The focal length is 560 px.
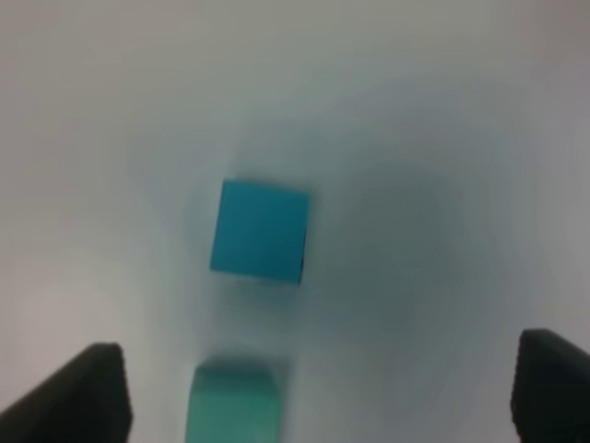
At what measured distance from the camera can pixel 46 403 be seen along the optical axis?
91 mm

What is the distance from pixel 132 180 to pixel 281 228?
8.5 cm

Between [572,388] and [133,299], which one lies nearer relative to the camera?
[572,388]

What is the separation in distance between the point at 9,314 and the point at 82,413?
0.201 meters

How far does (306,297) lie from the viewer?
293mm

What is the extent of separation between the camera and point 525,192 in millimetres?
315

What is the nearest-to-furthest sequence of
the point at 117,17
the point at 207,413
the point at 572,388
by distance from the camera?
1. the point at 572,388
2. the point at 207,413
3. the point at 117,17

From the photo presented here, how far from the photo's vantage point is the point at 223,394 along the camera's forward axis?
25.1 centimetres

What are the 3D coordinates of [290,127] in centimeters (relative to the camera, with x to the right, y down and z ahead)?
(-0.3, -5.0, 29.8)

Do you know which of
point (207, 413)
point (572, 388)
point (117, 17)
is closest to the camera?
point (572, 388)

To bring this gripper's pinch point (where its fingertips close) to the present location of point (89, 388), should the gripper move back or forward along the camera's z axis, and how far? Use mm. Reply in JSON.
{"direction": "back", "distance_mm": 20}

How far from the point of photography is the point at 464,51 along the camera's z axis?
1.039 feet

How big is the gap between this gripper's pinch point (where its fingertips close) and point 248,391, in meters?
0.147

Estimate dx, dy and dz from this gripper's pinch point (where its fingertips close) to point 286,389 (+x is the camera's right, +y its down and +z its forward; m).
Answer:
(-0.008, 0.056, 0.168)

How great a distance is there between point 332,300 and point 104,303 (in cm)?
11.4

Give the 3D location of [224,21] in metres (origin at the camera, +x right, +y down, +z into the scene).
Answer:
(-0.038, -0.106, 0.298)

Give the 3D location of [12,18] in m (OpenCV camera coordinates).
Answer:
(-0.141, -0.101, 0.281)

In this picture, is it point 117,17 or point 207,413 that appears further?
point 117,17

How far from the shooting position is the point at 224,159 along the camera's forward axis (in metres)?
0.292

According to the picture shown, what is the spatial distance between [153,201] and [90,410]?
193 millimetres

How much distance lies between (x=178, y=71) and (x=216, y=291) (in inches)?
4.52

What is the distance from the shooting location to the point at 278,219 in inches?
10.02

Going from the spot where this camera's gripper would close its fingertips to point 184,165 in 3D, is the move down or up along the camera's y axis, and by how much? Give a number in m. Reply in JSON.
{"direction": "up", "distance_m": 0.059}

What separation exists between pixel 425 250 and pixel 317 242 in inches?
2.34

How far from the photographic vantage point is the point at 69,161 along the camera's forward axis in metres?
0.280

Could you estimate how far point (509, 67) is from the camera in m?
0.320
